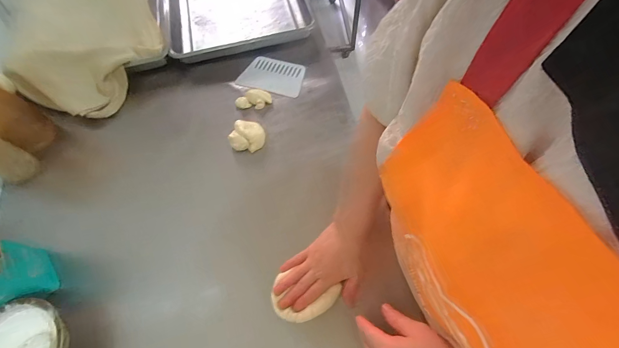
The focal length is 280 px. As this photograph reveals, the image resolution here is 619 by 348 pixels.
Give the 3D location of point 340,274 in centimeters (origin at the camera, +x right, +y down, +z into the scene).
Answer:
(5.1, 16.7, 46.9)

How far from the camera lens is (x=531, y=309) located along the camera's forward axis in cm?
18.1

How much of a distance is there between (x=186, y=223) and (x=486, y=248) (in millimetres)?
739

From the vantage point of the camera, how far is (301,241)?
0.861 metres

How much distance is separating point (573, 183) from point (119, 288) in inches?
34.23

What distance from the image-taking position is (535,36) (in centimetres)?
16.6

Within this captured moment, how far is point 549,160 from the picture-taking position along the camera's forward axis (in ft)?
0.532

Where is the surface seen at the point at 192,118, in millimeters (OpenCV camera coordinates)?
(-274, -129, 655)

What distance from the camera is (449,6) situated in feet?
0.627

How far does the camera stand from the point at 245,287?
0.796m

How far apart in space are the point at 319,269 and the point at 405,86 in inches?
12.84

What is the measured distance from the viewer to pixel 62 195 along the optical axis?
657 millimetres

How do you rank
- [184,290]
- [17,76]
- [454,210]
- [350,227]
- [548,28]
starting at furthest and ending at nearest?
[184,290]
[17,76]
[350,227]
[454,210]
[548,28]

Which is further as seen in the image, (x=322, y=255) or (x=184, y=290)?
(x=184, y=290)

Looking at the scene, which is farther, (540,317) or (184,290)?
(184,290)

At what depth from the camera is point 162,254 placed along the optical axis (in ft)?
2.489

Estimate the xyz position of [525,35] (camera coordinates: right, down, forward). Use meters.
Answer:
(0.126, -0.081, 0.170)

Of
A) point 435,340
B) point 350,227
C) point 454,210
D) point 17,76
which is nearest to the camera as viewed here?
point 454,210

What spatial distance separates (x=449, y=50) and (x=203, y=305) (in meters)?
0.805

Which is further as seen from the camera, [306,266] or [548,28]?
[306,266]

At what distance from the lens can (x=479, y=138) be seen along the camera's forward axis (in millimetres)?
195

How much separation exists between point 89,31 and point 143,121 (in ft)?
1.531

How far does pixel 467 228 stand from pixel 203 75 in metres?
0.758
